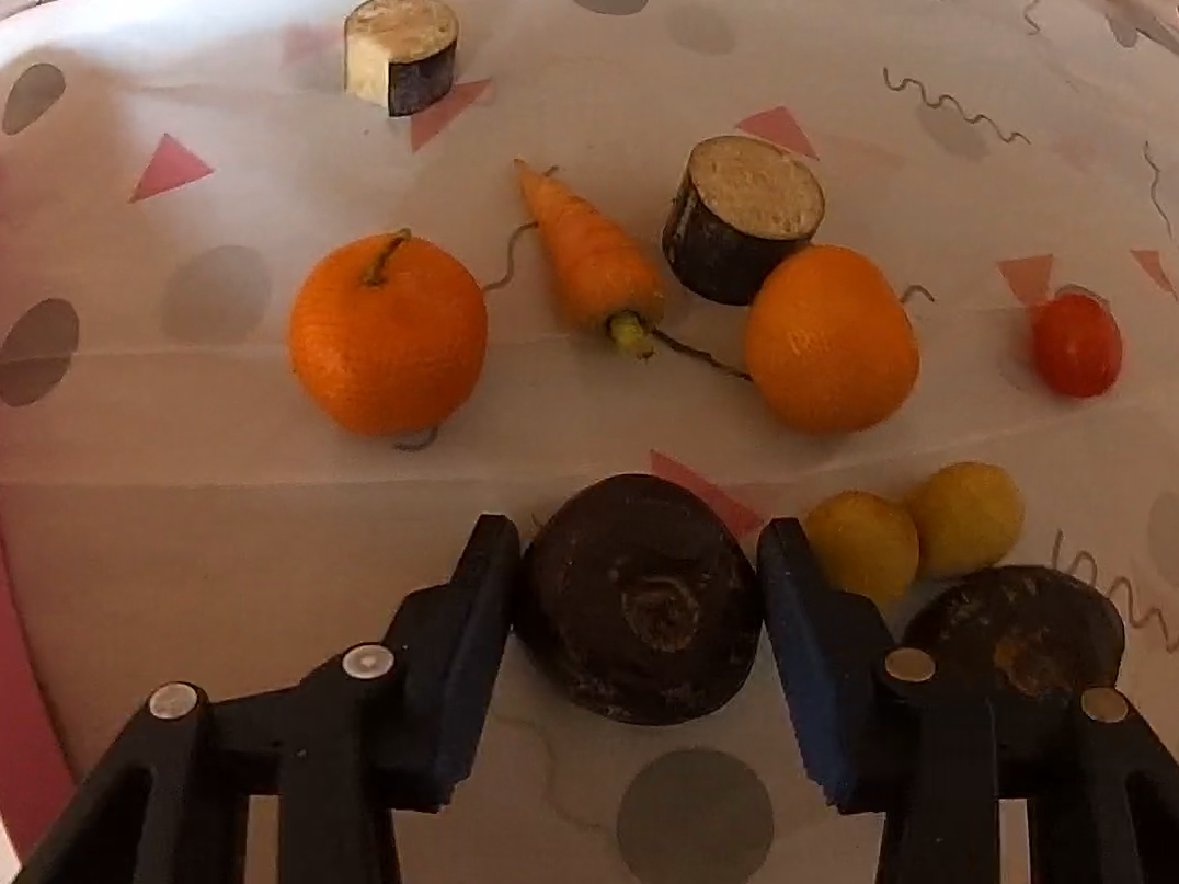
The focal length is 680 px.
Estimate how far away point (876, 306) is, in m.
0.132
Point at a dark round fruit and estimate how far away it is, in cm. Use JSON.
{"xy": [638, 609], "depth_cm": 10.2}
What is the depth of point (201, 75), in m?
0.172
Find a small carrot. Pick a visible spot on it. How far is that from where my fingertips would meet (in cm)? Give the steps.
Where the fingertips would meet: at (633, 533), depth ≈ 13.1 cm
Small carrot: at (607, 288), depth ≈ 14.1 cm
Ahead = object depth − fingertip depth = 14.1 − 13.1 = 1.0 cm
Right of the fingertips ≈ -0.6 cm
Down from the fingertips ≈ -4.9 cm
Straight-line distance = √(ahead² + right² + down²) = √(1.0² + (-0.6)² + (-4.9)²) = 5.0 cm
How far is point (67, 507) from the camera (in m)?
0.106
